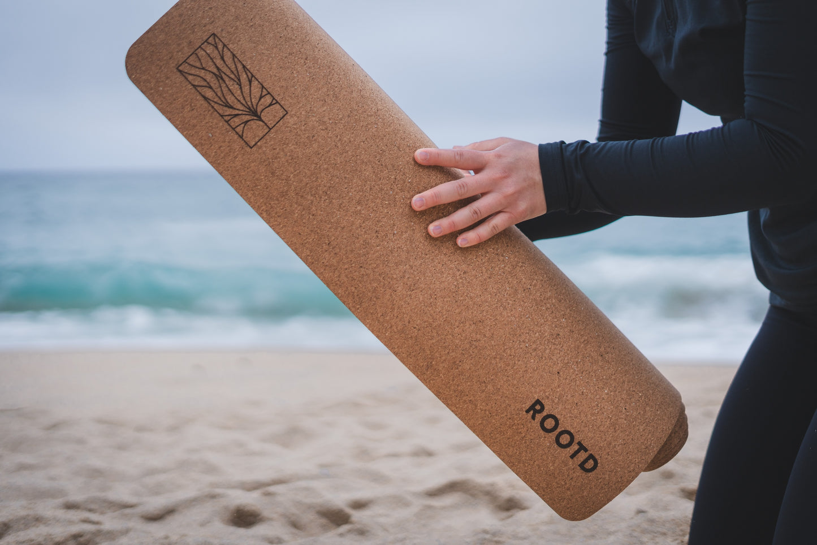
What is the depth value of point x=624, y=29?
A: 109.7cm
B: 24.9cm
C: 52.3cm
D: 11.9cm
A
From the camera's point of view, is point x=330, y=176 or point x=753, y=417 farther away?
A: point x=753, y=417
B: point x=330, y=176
A
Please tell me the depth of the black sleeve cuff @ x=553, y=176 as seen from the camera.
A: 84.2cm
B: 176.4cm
A
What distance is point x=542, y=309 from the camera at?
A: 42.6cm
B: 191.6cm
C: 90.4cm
C
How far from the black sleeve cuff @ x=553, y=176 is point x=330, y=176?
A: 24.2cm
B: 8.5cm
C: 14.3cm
A
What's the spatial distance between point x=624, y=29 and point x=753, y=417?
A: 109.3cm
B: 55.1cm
B
